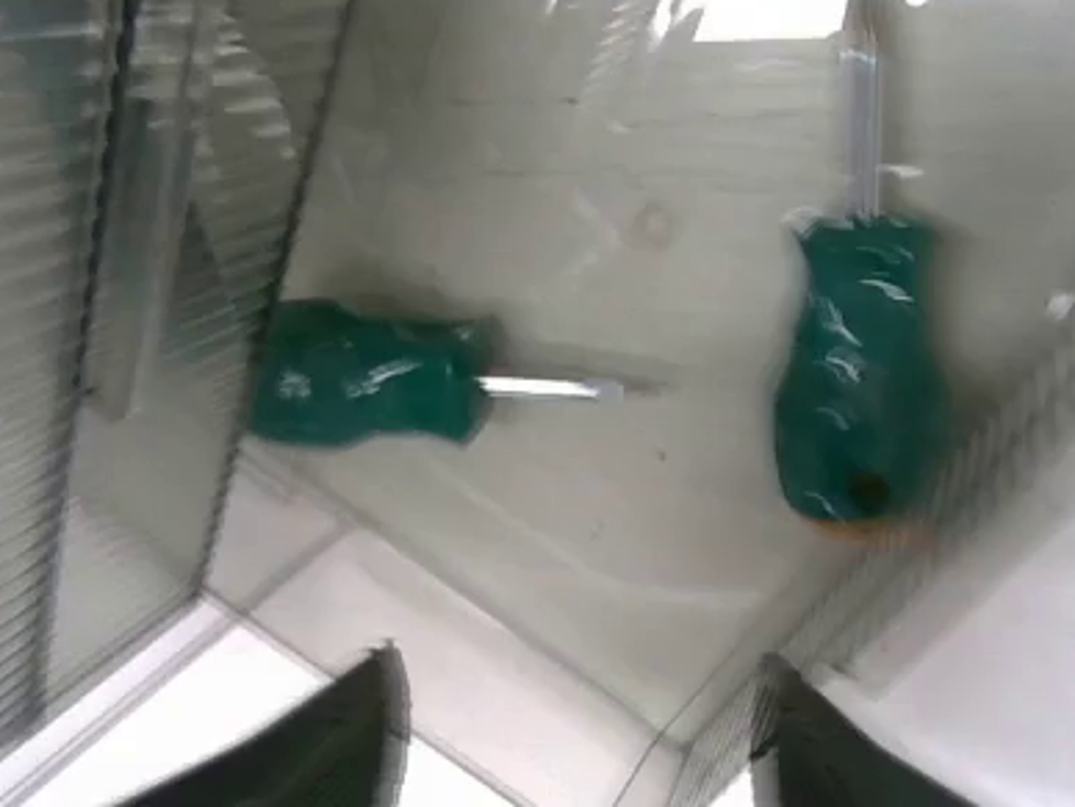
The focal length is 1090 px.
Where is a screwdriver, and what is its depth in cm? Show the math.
Pixel: (342, 381)
Edge pixels: (442, 437), (459, 322)
Apparent size = √((459 − 442)² + (437 − 322)²) = 116 px
Real size ≈ 2.7 cm
Depth = focal length × real size ÷ apparent size = 1090 × 2.7 ÷ 116 = 25.4 cm
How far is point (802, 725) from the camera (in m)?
0.118
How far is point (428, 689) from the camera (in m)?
0.319
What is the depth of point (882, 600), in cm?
25.2
